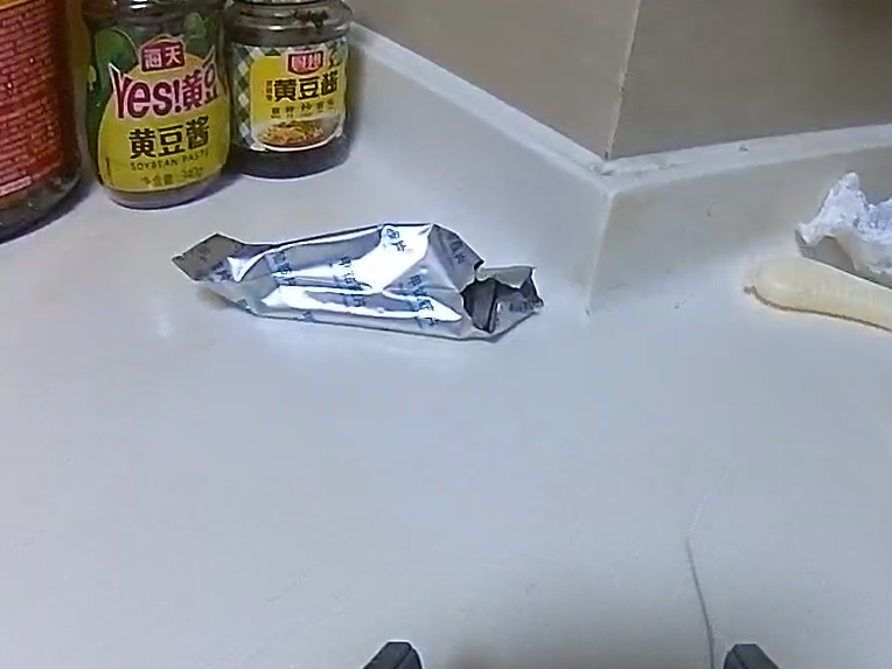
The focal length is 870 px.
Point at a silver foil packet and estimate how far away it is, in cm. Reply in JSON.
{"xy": [367, 280], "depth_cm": 30.8}
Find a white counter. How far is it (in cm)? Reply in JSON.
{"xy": [133, 504], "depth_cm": 23.4}
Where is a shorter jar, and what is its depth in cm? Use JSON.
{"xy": [287, 53], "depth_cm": 35.5}
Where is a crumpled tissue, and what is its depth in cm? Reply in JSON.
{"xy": [886, 230], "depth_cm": 37.9}
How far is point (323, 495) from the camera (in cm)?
24.9
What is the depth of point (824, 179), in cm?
39.7
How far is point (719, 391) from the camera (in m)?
0.32
